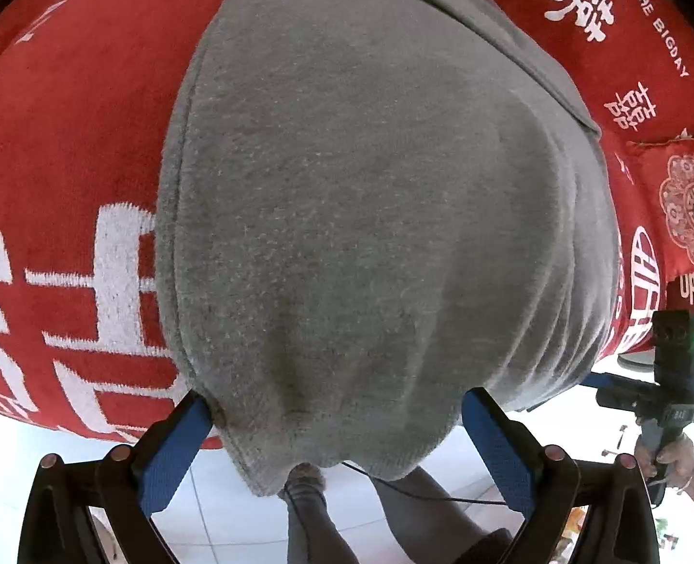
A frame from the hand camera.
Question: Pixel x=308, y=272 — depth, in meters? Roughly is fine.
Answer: 0.11 meters.

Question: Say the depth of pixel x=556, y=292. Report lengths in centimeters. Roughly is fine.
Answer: 16 centimeters.

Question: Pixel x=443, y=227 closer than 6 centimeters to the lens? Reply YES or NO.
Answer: NO.

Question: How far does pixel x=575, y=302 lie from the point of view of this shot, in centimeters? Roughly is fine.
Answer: 18 centimeters.

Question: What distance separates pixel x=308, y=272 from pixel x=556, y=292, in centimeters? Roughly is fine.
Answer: 16 centimeters.

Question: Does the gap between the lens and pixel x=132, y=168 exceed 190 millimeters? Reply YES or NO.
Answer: NO.

